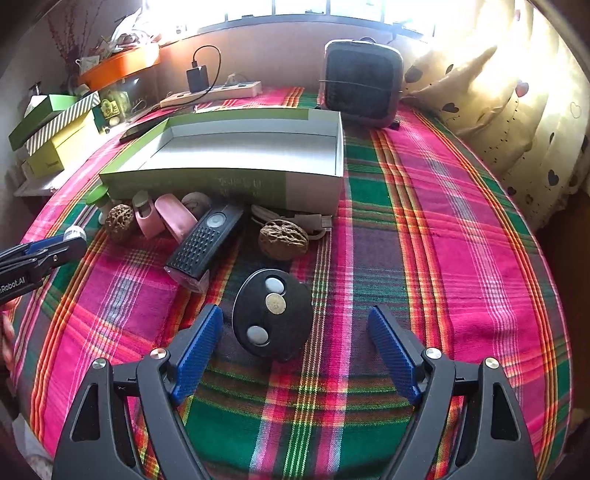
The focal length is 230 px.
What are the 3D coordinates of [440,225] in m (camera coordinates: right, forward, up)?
(0.127, 0.166, 0.020)

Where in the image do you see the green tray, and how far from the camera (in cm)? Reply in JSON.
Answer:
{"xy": [240, 184], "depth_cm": 15.9}

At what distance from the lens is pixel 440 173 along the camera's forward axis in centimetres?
22.3

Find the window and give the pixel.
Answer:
(295, 7)

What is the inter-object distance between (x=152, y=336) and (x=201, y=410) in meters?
0.05

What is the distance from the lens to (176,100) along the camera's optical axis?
416mm

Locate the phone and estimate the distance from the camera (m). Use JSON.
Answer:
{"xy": [142, 129], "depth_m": 0.312}

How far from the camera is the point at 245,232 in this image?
160 mm

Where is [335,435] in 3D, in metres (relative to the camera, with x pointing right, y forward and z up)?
(0.020, 0.080, -0.090)

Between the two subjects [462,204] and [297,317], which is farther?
[462,204]

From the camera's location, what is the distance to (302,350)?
11.0 centimetres

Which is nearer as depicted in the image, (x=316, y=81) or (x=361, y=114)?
(x=361, y=114)

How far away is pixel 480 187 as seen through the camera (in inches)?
8.40

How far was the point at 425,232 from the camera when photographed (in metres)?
0.16

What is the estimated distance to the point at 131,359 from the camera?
0.325 ft

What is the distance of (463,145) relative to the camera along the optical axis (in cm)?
30.3

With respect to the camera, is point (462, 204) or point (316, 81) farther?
point (316, 81)

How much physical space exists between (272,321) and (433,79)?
1.960 ft

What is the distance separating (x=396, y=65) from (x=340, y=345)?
1.079 ft

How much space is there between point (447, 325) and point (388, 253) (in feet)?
0.21
